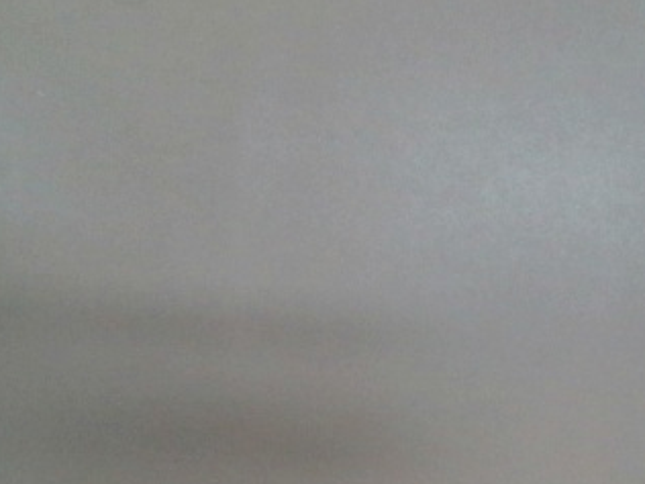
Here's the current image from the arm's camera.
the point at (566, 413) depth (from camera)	60.4 cm
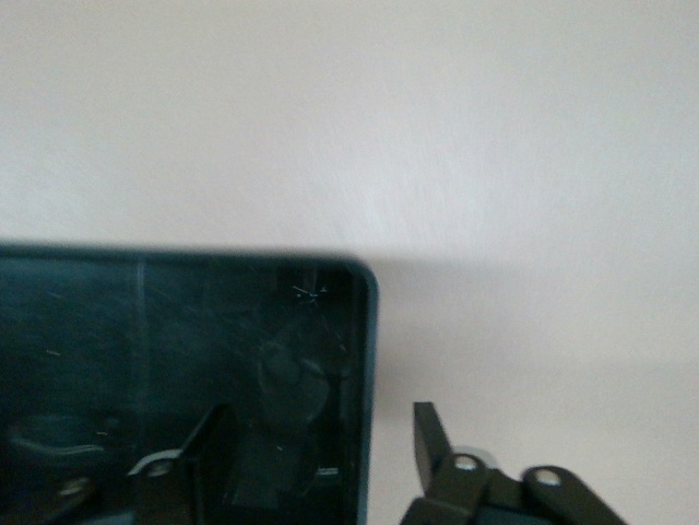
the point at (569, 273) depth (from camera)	26.2 cm
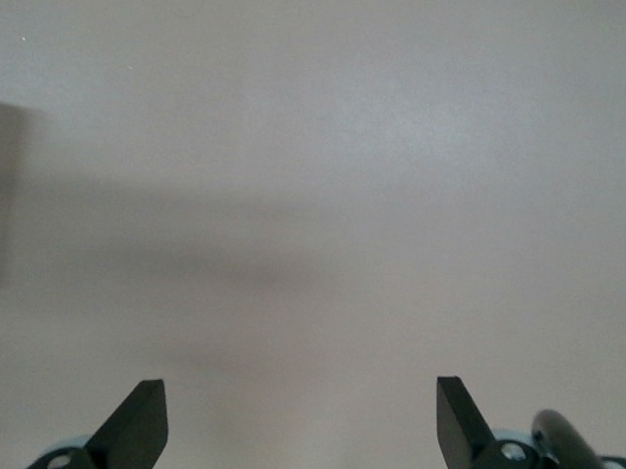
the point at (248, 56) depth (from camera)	59.9 cm
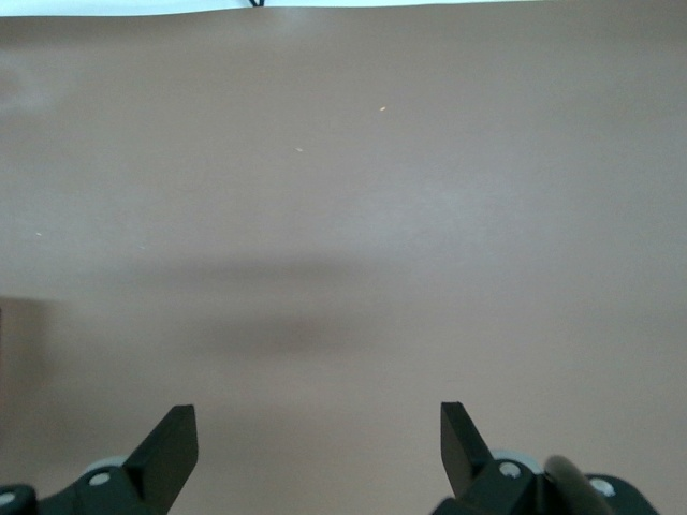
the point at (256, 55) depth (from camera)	52.7 cm
